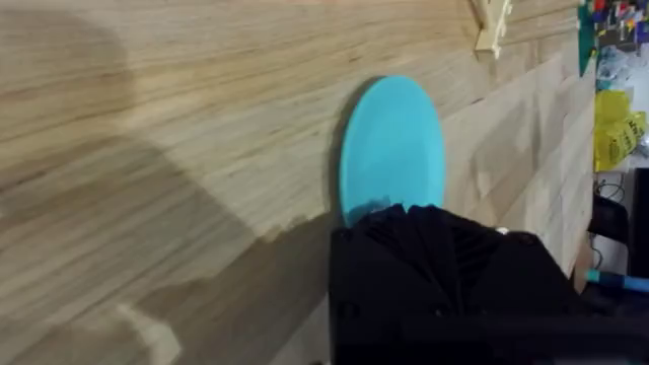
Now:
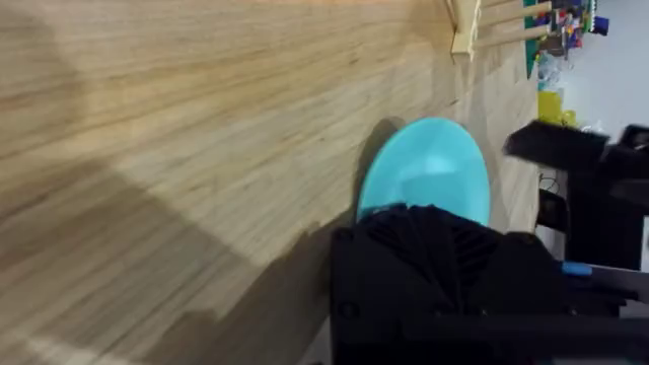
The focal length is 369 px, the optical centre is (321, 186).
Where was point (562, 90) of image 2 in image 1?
[631, 89]
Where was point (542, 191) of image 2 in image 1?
[598, 197]
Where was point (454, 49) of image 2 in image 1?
[479, 46]
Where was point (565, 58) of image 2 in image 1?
[637, 54]
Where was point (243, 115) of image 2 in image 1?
[231, 109]
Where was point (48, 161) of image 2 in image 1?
[46, 144]
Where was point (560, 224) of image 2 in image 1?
[621, 234]
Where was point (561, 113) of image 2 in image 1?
[629, 114]
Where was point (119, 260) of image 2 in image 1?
[107, 229]
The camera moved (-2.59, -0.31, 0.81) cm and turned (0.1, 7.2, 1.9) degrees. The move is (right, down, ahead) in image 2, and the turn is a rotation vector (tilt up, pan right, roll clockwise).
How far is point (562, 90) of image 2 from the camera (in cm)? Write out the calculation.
Same point in image 1: (631, 89)
Lens distortion: small
Without the rotation = (631, 89) rotated by (-0.1, -7.2, -1.9) degrees = (556, 90)
Shift in x = 556 - 562 = -6 px, too small to triangulate
Estimated depth ≈ 220.1 cm
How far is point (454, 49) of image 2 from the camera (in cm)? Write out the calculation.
Same point in image 1: (479, 46)
Lens distortion: small
Without the rotation = (479, 46) rotated by (-0.1, -7.2, -1.9) degrees = (422, 49)
Shift in x = 422 - 454 = -32 px
Pixels from centre = 422 - 321 = 101 px
Depth = (focal length × move right - pixels from centre × move ahead) / shift = (369 × (-2.59) - 101 × 0.81) / (-32) = (-955.71 - 81.81) / (-32) = -1037.52 / (-32) = 32.4 cm
